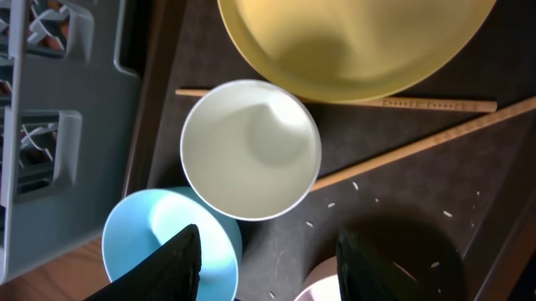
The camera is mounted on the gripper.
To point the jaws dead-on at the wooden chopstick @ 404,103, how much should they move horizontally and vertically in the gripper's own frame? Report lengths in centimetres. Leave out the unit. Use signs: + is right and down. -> 10.0, -2.0
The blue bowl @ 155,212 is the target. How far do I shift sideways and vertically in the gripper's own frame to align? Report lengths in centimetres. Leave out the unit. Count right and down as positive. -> -10.3, 8.6
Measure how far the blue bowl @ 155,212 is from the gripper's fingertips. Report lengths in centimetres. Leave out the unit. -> 18.7
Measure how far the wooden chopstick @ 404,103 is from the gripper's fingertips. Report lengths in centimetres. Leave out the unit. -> 15.9
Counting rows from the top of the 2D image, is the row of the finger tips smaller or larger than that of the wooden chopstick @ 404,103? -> larger
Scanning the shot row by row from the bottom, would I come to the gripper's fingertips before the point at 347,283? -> no
